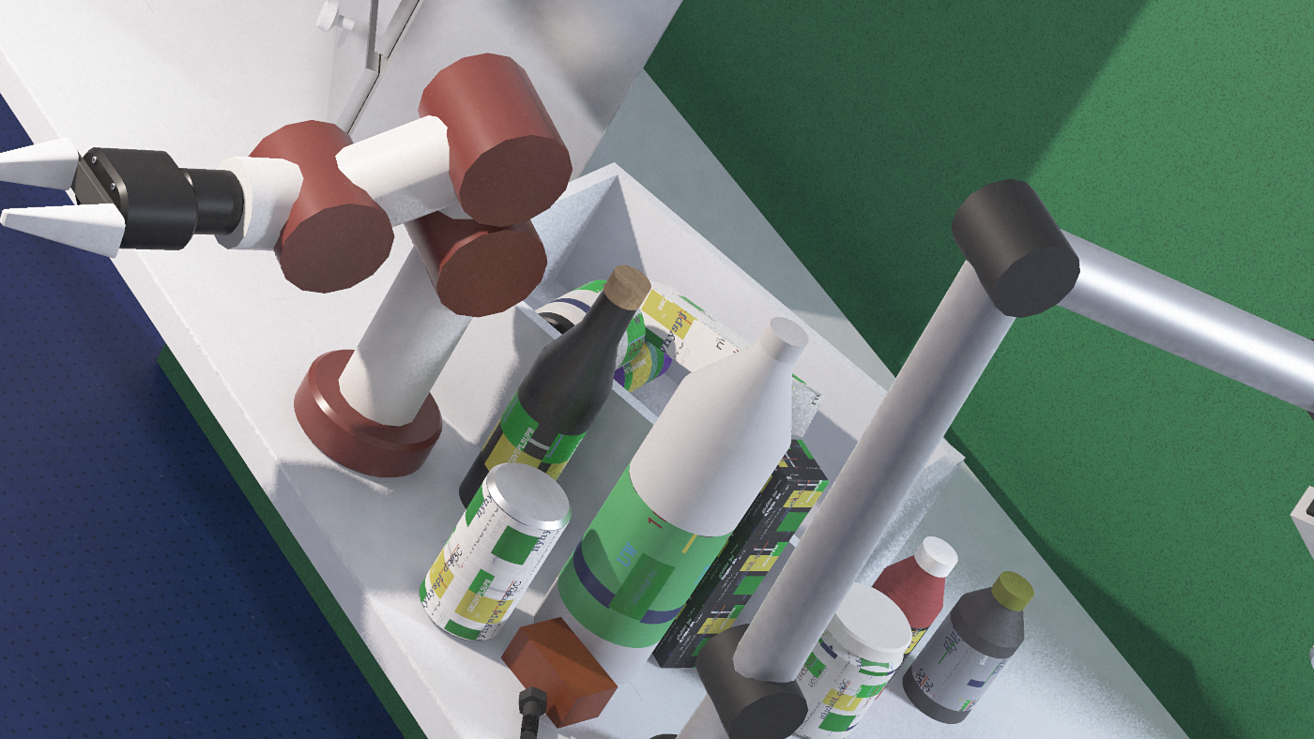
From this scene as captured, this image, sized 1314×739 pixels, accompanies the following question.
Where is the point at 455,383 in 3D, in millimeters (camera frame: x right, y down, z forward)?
(-154, 10, 2543)

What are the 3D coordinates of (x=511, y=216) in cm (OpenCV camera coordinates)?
(-10.2, -10.8, 232.6)

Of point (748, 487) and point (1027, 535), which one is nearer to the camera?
point (748, 487)

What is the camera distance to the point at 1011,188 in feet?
6.69

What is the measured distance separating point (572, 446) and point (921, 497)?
31.3cm

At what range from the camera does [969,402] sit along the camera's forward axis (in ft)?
9.74

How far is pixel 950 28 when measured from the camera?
296.2 cm

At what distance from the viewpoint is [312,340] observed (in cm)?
255.0

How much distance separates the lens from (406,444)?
244.6 cm

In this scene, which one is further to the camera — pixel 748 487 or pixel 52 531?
pixel 52 531

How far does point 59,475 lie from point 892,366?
1054 millimetres

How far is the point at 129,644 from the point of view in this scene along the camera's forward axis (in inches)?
136.54

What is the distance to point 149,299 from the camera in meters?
2.52

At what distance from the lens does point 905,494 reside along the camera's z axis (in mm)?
2147

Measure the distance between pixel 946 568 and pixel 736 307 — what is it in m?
0.33

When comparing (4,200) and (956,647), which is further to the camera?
(4,200)

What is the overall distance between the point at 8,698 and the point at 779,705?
4.304ft
